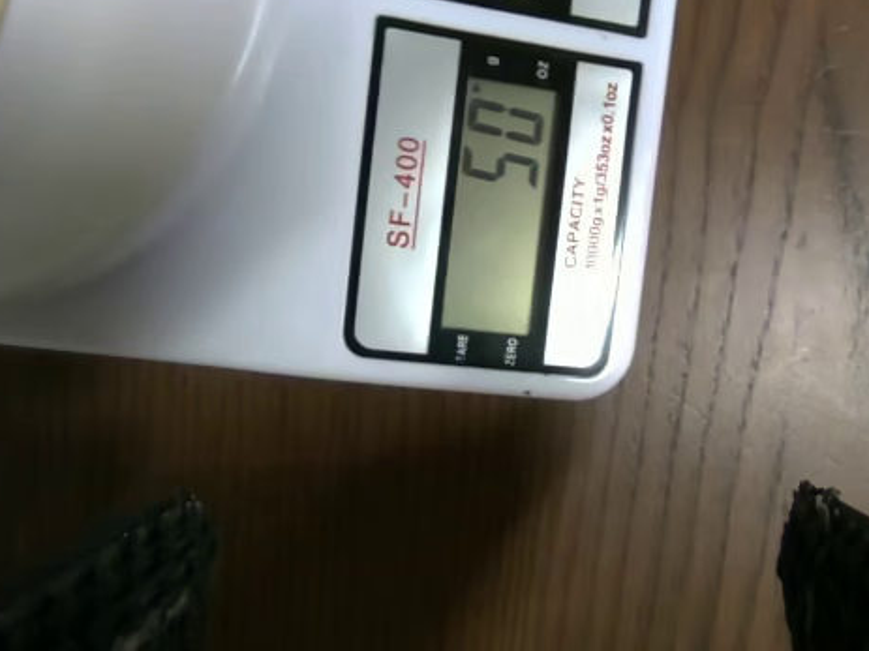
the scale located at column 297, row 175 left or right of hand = left
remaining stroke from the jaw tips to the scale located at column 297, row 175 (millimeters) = 50
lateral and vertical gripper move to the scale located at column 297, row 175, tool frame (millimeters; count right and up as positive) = -40, 44
